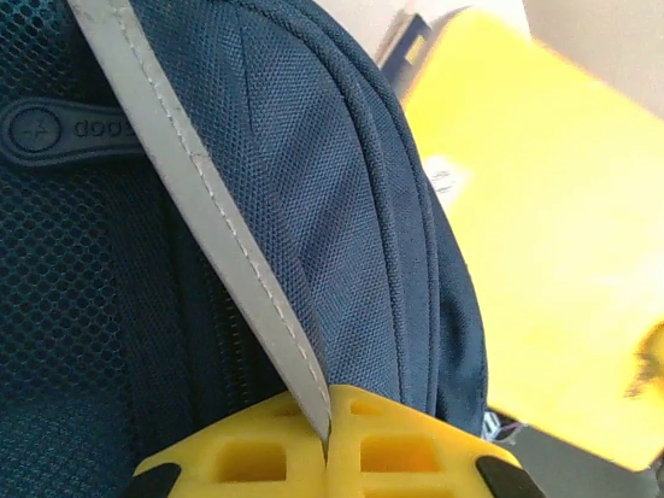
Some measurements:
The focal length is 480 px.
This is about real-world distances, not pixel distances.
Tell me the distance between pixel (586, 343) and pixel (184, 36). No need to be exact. 22cm.
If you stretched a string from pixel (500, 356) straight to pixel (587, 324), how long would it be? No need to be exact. 4cm.
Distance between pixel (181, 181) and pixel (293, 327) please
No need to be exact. 3cm.
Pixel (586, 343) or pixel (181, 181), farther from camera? Pixel (586, 343).
